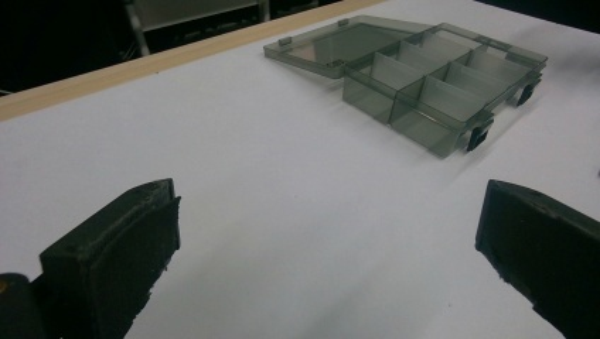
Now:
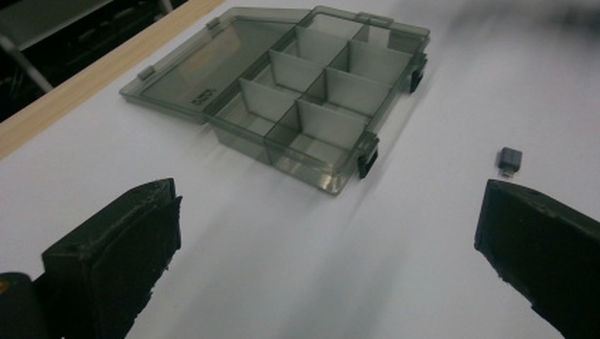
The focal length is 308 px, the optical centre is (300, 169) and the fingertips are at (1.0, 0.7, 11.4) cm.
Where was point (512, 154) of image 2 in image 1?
out of view
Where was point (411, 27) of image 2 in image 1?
[529, 53]
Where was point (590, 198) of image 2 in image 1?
out of view
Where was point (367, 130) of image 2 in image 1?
[485, 109]
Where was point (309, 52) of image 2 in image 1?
[432, 52]
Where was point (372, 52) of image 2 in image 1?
[492, 62]
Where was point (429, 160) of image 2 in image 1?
[531, 156]
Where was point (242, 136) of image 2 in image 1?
[376, 89]
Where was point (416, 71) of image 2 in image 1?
[530, 85]
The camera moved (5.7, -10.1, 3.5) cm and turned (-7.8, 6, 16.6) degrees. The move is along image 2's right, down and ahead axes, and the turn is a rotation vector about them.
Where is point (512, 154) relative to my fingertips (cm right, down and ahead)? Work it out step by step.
Same point in image 1: out of view, so can't triangulate
Depth by eye ≈ 25.0 cm
Right of the camera ≈ 17.4 cm
Down from the camera ≈ -1.2 cm
From the fingertips = (right, down, depth) - fingertips = (17.4, -1.2, 25.0) - (1.0, 0.7, 11.4) = (16.4, -1.9, 13.6) cm
Would the fingertips close on that exact spot? no
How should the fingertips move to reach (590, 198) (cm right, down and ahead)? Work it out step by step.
Same point in image 1: out of view, so can't triangulate
Depth by eye ≈ 23.1 cm
Right of the camera ≈ 22.0 cm
Down from the camera ≈ 2.2 cm
From the fingertips = (right, down, depth) - fingertips = (22.0, 2.2, 23.1) - (1.0, 0.7, 11.4) = (21.0, 1.5, 11.7) cm
Would the fingertips close on that exact spot? no
